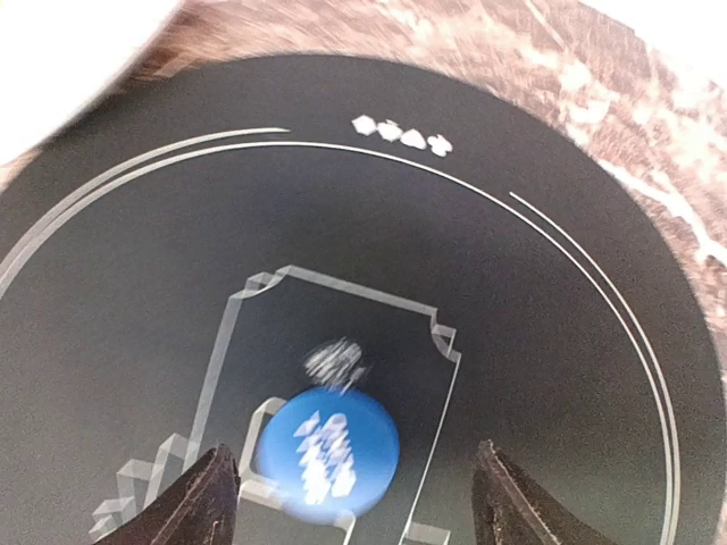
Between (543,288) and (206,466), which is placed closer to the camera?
(206,466)

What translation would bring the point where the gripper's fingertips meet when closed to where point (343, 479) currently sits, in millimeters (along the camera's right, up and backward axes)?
(-4, -23, -34)

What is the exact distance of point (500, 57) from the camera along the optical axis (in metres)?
0.169

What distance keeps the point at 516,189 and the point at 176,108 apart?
0.518 ft

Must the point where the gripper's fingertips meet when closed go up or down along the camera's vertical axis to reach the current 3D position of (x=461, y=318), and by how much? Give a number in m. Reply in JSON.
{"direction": "up", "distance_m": 0.035}

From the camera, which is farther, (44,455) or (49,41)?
(49,41)

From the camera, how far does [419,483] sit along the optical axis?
13.0 cm

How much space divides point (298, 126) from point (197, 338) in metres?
0.096

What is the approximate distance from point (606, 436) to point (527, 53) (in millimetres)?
191

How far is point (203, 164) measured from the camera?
0.153m

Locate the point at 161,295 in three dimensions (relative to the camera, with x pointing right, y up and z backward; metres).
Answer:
(-0.076, -0.009, -0.142)

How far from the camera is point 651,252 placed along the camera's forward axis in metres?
0.148

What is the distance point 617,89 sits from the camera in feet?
0.554

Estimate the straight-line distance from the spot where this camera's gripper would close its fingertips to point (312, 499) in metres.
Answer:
0.048

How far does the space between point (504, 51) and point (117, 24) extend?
0.217 metres

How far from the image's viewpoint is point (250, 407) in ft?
0.441

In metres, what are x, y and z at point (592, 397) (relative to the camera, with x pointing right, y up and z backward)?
(0.100, -0.052, -0.135)

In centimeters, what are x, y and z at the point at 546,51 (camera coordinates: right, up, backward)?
(10.6, 12.2, -17.2)

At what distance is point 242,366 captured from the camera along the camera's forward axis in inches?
5.41

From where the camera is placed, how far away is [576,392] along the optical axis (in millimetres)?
136

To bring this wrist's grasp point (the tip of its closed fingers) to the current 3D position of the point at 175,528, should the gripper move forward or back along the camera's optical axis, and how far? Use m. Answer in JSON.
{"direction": "back", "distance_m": 0.036}

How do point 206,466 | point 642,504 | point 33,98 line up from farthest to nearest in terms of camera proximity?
point 33,98
point 642,504
point 206,466

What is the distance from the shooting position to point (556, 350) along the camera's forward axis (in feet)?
0.457

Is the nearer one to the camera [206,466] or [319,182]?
[206,466]

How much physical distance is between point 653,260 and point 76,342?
265mm

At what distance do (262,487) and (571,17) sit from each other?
0.298 m

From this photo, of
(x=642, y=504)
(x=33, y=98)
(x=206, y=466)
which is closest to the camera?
(x=206, y=466)
